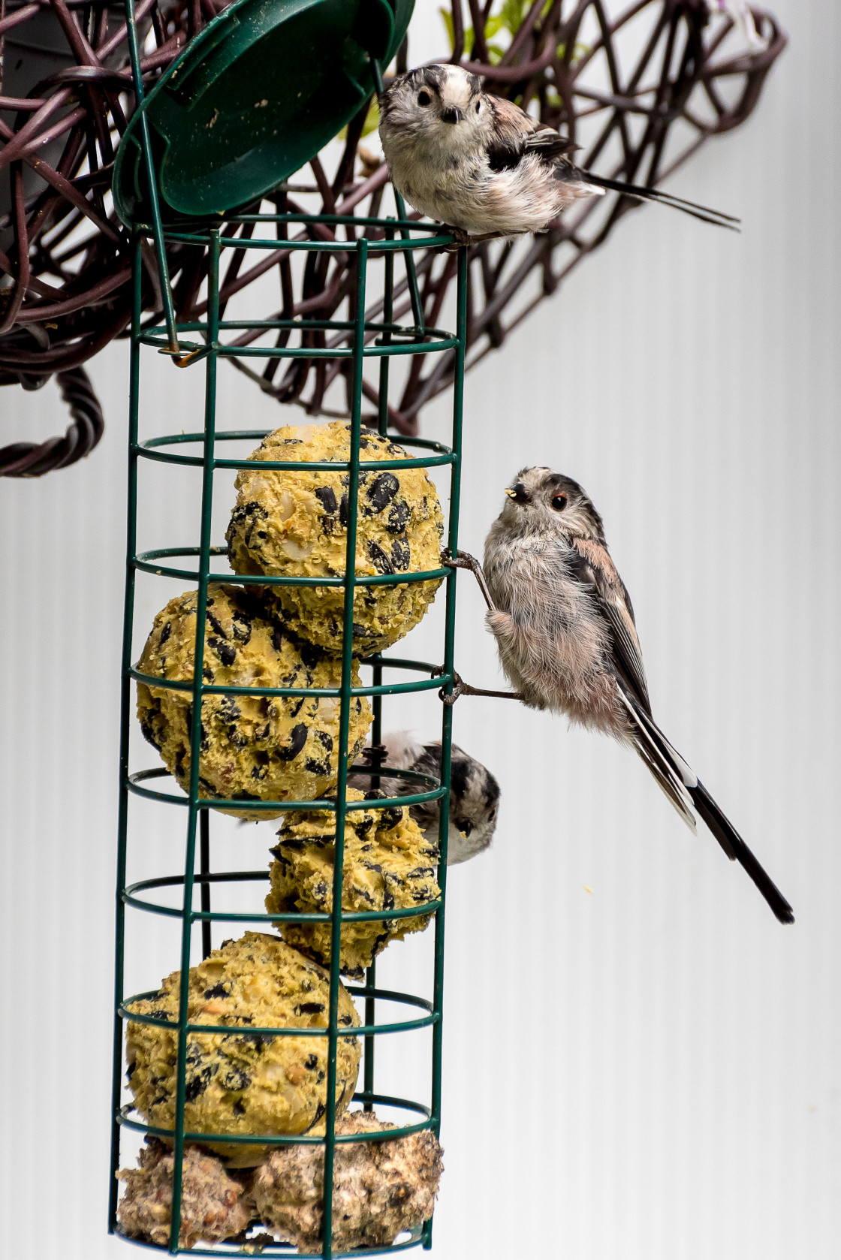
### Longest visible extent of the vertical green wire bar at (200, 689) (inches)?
11.1 inches

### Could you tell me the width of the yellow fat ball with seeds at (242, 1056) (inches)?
2.6 inches

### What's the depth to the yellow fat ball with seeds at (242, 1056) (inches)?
22.5 inches

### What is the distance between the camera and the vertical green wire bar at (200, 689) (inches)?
22.3 inches

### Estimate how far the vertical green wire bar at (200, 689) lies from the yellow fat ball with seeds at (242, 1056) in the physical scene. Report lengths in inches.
4.0 inches

